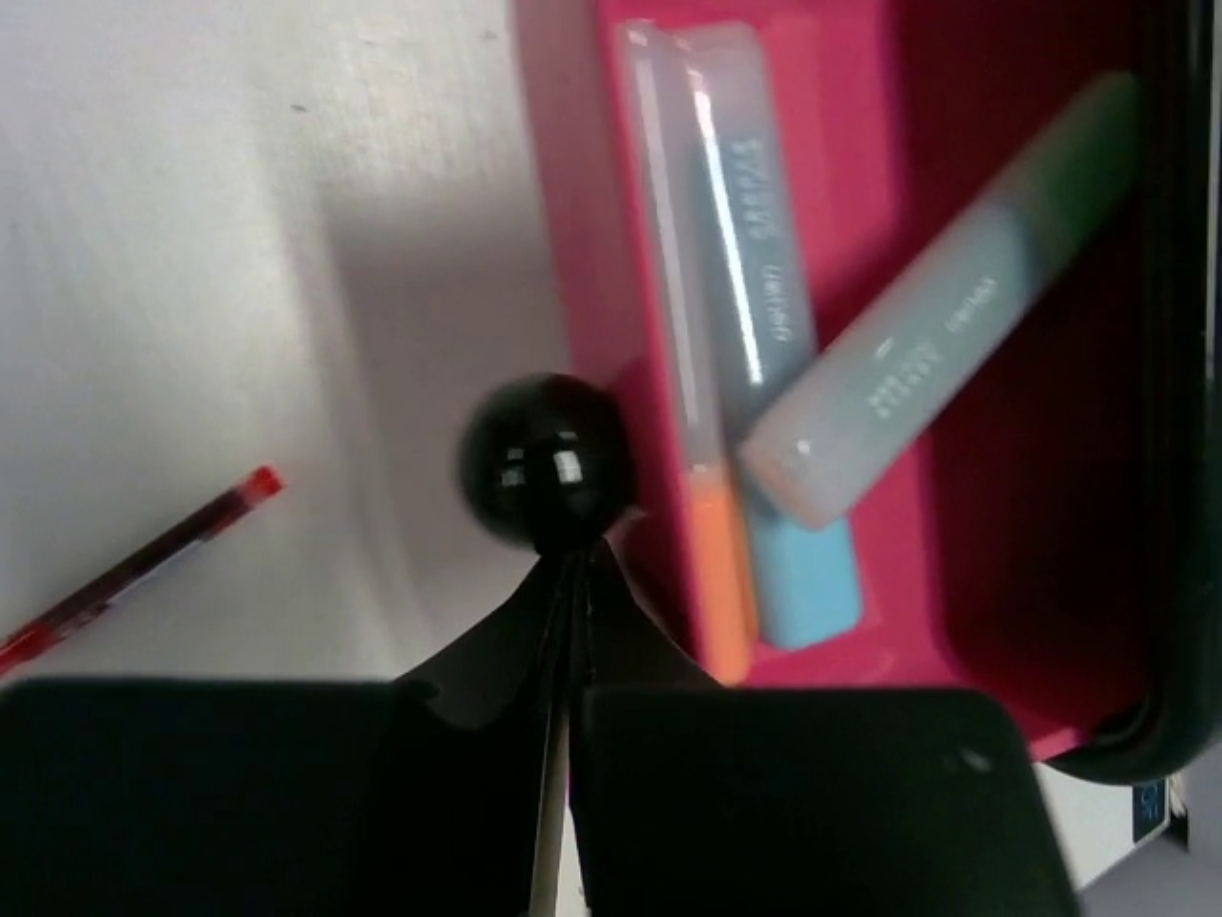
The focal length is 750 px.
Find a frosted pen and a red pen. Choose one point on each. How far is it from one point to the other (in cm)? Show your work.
Frosted pen: pixel (902, 362), depth ≈ 13.8 cm
Red pen: pixel (214, 516), depth ≈ 22.9 cm
Difference across the image ≈ 18.0 cm
Depth difference = 22.9 - 13.8 = 9.1 cm
Total distance = √(difference across the image² + depth difference²) = √(18.0² + 9.1²) = 20.2 cm
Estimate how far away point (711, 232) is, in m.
0.131
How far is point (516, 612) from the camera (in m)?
0.102
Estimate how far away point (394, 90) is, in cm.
23.2
